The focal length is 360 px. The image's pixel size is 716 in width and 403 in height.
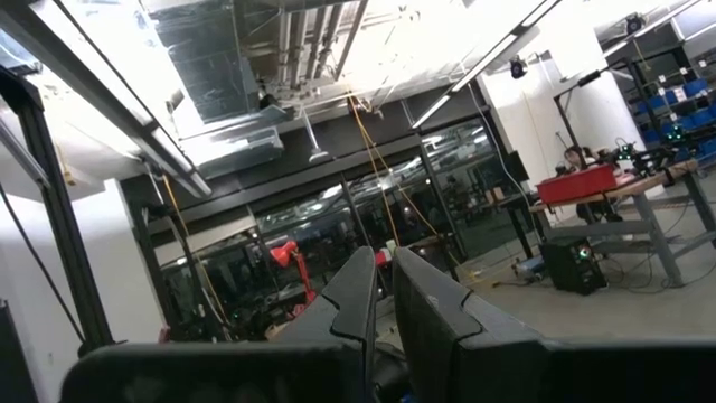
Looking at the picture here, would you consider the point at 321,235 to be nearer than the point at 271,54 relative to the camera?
No

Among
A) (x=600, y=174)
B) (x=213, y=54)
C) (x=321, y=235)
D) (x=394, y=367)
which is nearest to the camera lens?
(x=394, y=367)

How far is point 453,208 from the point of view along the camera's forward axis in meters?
5.037

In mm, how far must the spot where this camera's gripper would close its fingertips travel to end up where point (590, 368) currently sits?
75

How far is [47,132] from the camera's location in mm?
789

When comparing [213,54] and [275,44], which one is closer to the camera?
[213,54]

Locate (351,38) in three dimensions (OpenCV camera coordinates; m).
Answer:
(-0.030, -1.400, 3.189)

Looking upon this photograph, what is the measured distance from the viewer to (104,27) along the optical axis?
170.3 cm

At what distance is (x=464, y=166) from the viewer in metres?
5.176

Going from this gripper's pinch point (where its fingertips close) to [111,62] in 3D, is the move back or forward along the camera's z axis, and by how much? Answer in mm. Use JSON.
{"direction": "forward", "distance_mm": 1445}

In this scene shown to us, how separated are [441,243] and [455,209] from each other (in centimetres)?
57.0

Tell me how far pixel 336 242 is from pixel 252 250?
108.0 cm

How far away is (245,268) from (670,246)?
4.345 meters

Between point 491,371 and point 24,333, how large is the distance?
4114mm

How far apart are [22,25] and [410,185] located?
4.316 metres

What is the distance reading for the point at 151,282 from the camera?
3.607 m

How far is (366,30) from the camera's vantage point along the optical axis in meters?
3.217

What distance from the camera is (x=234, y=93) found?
2636 mm

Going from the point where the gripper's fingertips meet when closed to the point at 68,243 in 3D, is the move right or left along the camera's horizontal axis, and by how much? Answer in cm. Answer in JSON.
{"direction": "left", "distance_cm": 60.9}

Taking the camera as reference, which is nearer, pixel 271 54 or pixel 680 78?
pixel 271 54

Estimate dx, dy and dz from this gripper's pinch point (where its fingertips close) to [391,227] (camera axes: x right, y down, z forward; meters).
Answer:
(0.468, 0.371, 4.803)

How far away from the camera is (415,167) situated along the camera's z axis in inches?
201.47

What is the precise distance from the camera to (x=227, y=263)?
181.36 inches

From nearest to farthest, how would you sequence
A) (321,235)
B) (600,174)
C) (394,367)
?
(394,367)
(600,174)
(321,235)

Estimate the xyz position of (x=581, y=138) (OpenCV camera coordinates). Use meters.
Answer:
(2.430, -0.649, 3.897)

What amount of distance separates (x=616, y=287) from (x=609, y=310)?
485 millimetres

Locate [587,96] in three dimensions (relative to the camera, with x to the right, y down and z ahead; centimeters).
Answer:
(251.2, -109.8, 390.7)
